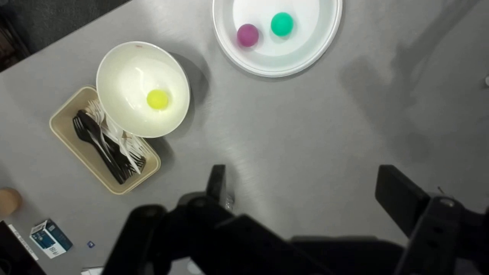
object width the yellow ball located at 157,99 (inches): 1.7
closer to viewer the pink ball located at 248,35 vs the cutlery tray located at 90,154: pink ball
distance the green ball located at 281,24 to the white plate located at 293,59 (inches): 2.7
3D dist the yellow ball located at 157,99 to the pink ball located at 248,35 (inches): 8.4
